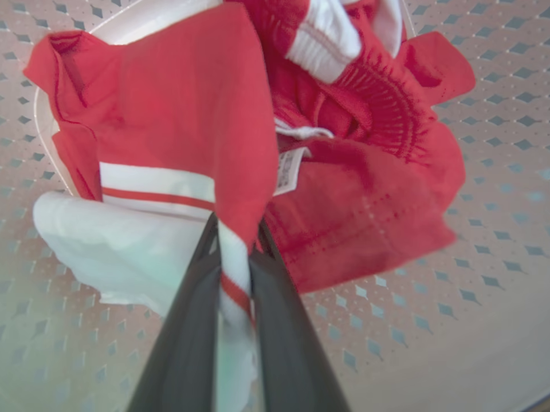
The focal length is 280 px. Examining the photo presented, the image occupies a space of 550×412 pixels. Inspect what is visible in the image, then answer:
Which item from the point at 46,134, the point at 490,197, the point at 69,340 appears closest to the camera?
the point at 69,340

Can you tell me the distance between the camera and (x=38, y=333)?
0.109m

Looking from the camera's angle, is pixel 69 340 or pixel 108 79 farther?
pixel 108 79

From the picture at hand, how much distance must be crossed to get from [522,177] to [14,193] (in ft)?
0.839

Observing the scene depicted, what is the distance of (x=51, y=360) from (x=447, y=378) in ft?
0.529

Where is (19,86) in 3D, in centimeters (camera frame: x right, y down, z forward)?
(-13.0, -6.1, 12.4)

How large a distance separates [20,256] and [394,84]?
176 millimetres

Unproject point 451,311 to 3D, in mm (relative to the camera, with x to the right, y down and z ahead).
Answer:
(78, 47, 132)

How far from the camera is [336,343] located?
5.56 inches

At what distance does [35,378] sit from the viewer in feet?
0.330

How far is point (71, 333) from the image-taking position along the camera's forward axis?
12.3 centimetres

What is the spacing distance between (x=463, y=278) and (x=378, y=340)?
51mm

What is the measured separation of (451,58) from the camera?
15.4cm

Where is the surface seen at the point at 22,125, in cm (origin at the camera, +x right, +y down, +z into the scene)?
(-13.0, -4.2, 12.7)

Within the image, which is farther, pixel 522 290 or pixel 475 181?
pixel 475 181

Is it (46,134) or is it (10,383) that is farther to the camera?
(46,134)

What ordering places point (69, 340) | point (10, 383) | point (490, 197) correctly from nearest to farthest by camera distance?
point (10, 383) < point (69, 340) < point (490, 197)

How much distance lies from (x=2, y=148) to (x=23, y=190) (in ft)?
0.071

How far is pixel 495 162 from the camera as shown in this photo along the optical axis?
171 mm

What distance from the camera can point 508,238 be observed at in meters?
0.145

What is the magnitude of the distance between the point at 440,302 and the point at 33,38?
0.759 ft

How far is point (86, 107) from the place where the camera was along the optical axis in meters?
0.140

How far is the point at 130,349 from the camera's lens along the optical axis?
0.140m
